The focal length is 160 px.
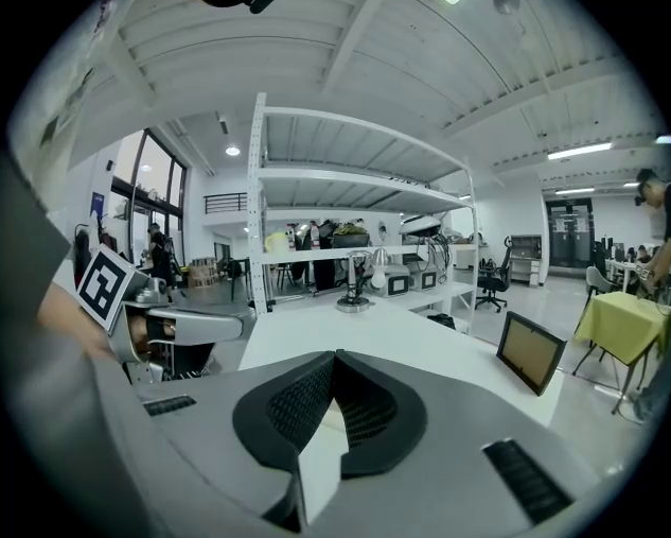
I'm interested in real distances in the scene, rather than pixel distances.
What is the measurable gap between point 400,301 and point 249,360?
1029mm

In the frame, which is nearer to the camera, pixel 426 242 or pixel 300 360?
pixel 300 360

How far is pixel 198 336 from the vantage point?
0.434ft

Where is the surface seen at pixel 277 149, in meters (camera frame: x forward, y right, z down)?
(1.028, -0.450, -0.926)

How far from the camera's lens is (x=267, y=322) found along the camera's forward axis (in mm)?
589

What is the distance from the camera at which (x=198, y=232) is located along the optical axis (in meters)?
4.613

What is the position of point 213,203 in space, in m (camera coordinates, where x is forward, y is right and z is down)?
(4.930, -4.589, -2.481)

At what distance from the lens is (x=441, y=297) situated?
45.07 inches

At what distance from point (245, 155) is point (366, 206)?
596.0 centimetres

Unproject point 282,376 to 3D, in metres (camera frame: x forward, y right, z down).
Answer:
(0.067, -0.026, 0.052)

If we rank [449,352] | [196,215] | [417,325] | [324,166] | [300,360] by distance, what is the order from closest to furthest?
[300,360]
[449,352]
[417,325]
[324,166]
[196,215]

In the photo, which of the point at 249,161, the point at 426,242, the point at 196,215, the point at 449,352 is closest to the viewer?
the point at 449,352

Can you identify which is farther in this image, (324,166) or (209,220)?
(209,220)

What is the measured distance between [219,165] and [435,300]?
7.677m

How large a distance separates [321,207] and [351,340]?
3.861 feet

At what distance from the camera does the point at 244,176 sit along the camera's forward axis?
512.7cm

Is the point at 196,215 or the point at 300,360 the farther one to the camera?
the point at 196,215

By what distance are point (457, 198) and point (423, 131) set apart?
152.7 cm

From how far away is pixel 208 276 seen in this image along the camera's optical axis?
13.267 feet

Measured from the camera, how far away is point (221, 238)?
5128 mm

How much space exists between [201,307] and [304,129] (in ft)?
9.480

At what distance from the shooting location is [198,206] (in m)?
4.595

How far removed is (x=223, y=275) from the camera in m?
4.562
